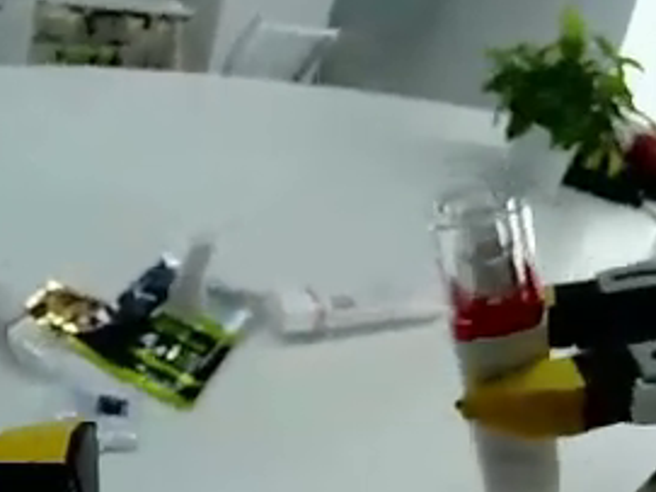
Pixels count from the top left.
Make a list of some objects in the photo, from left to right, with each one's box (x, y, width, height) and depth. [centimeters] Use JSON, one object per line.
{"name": "white chair", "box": [220, 17, 119, 65], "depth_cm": 128.8}
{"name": "white tube", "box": [264, 288, 181, 49], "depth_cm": 42.4}
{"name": "green potted plant", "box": [484, 10, 155, 181], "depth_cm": 98.0}

